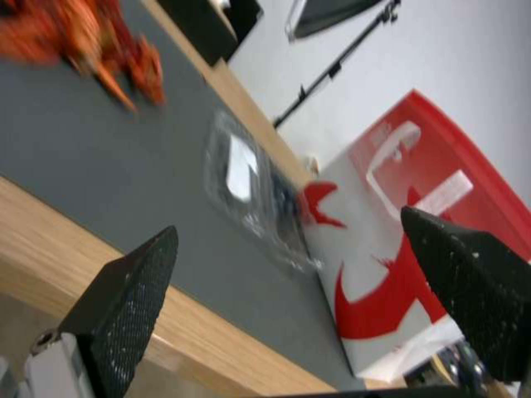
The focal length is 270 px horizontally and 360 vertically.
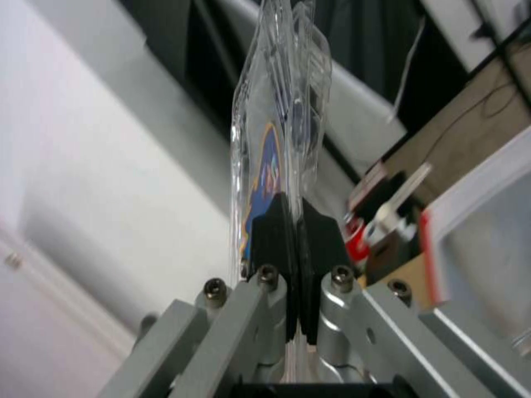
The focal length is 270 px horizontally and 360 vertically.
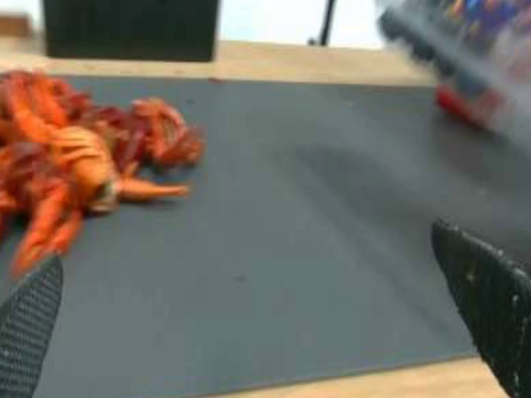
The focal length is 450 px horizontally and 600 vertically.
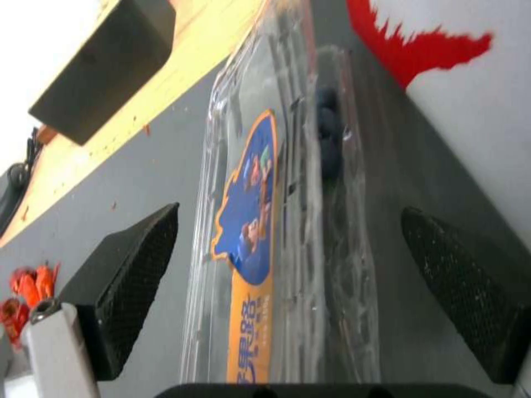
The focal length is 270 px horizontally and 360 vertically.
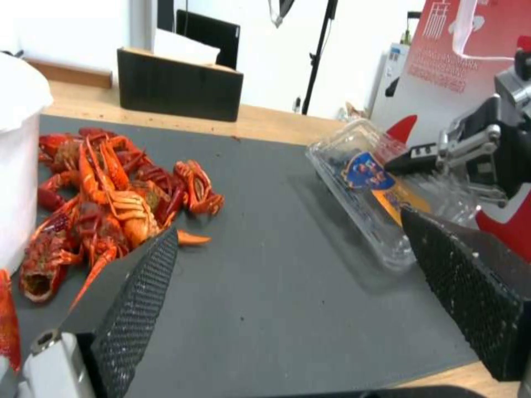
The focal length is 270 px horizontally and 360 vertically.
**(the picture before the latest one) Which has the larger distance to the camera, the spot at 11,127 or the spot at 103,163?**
spot at 11,127

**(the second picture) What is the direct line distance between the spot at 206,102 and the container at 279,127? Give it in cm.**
71.0

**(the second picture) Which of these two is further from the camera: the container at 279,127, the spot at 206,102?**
spot at 206,102

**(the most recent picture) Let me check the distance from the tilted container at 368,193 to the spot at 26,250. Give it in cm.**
31.8

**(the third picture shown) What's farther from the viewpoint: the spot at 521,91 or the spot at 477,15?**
spot at 477,15

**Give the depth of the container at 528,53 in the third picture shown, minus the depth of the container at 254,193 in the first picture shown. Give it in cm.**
-19.8

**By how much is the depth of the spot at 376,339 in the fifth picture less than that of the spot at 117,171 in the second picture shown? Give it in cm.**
57.8

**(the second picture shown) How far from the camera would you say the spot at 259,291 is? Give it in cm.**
8.2

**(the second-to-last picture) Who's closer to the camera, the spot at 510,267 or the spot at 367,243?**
spot at 510,267

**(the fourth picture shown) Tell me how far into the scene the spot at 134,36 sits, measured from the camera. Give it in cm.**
36.8

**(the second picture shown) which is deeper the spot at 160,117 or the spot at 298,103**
spot at 160,117

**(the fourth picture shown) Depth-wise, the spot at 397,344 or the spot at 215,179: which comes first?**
spot at 397,344

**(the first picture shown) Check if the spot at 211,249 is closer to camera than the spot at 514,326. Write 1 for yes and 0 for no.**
0

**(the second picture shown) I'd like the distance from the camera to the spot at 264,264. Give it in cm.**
9.6

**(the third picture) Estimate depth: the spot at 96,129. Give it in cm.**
28.9

